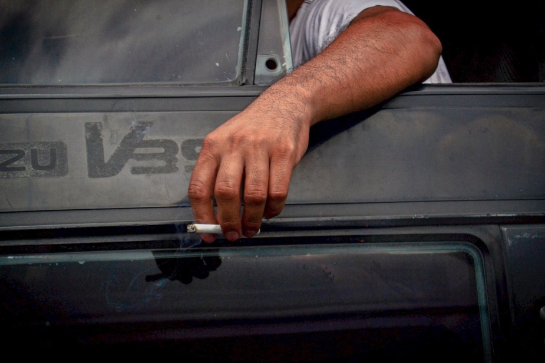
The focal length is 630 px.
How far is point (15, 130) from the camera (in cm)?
71.2
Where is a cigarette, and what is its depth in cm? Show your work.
Pixel: (206, 228)
Edges: (187, 228), (260, 231)
Apparent size = √((260 - 187)² + (231 - 228)²) = 73 px
Physical size ≈ 7.6 cm
Depth = focal length × physical size / apparent size = 630 × 7.6 / 73 = 65.6 cm
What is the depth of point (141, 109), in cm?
73.0
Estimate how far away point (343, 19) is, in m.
0.946
